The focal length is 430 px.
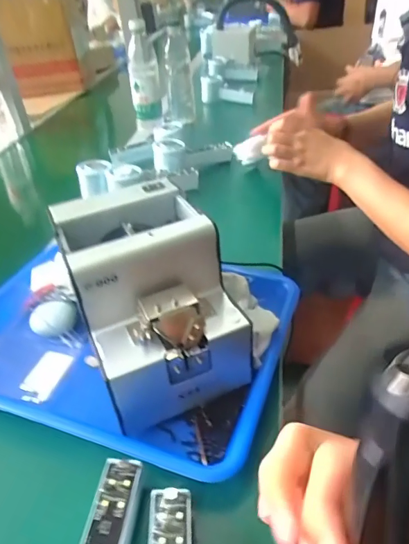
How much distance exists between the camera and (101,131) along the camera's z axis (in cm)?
161.3

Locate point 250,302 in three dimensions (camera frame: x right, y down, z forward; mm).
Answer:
(51, 33, 473)

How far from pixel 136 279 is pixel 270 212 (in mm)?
565

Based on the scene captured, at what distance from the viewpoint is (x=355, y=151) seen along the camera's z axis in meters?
0.597

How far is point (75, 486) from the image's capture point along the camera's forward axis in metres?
0.352

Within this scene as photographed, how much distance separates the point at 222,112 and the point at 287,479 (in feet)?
3.626

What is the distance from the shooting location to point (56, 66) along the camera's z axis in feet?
4.495

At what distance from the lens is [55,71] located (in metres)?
1.382

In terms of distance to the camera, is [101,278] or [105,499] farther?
[101,278]

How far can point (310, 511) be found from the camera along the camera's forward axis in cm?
16.9

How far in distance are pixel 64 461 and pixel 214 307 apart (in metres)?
0.181

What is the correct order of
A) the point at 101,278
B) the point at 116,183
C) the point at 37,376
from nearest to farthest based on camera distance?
1. the point at 101,278
2. the point at 37,376
3. the point at 116,183

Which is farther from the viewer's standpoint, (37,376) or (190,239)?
(37,376)

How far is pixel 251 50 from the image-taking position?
4.828ft

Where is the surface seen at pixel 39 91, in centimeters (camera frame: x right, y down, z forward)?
(-54.3, -59.5, 141.5)

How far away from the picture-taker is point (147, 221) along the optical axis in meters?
0.422

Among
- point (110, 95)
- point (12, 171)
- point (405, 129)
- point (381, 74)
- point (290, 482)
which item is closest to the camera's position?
point (290, 482)

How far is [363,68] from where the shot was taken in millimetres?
1278

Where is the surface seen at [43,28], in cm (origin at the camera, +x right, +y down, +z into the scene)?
(-50.2, -76.1, 134.3)

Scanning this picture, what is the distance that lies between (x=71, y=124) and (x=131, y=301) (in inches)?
49.29

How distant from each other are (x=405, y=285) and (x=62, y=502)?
22.33 inches

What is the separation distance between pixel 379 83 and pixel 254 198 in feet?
2.482

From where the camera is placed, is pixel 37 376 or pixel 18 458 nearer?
pixel 18 458
